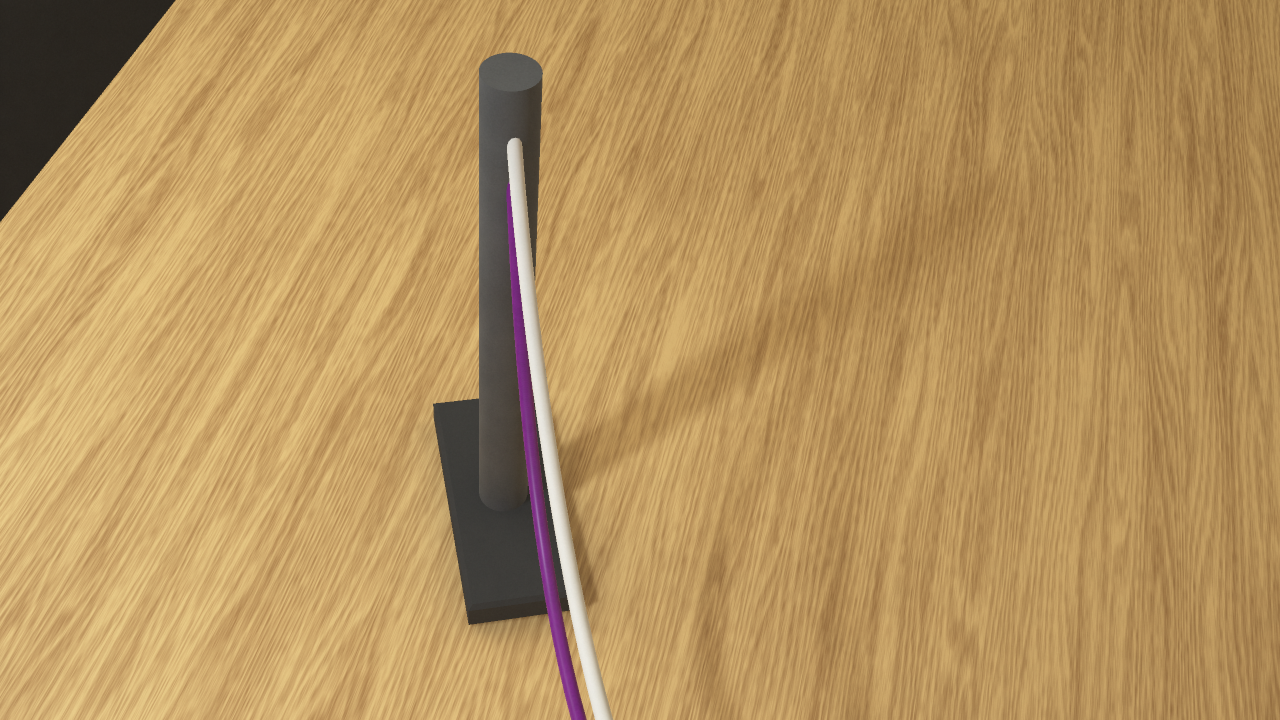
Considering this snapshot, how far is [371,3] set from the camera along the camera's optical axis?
100.6 centimetres

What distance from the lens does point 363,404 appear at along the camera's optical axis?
2.538 ft

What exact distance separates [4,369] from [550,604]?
34.9 cm

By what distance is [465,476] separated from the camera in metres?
0.729

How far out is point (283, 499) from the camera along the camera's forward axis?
0.730m

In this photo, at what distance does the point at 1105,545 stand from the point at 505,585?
292 mm

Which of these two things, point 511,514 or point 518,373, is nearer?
point 518,373

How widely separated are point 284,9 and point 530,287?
0.512m

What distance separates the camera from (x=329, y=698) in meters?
0.661

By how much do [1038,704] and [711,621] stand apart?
14.9 cm

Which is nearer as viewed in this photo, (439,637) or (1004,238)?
(439,637)

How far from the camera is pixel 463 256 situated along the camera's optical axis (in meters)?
0.851

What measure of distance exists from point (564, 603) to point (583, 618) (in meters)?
0.171

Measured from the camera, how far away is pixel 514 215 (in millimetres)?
561

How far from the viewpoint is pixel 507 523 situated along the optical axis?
71.2 centimetres

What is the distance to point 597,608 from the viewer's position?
702mm

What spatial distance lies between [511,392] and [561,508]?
122 mm

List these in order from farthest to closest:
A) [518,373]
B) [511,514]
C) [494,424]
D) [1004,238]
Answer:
[1004,238] → [511,514] → [494,424] → [518,373]

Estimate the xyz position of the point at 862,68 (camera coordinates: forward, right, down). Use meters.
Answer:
(0.998, 0.144, -0.189)

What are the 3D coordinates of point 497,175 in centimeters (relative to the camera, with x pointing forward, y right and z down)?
(56.8, -5.2, -6.8)

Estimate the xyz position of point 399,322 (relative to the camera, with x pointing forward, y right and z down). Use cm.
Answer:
(81.4, -12.7, -2.0)

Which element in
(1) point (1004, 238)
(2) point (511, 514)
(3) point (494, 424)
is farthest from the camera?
(1) point (1004, 238)
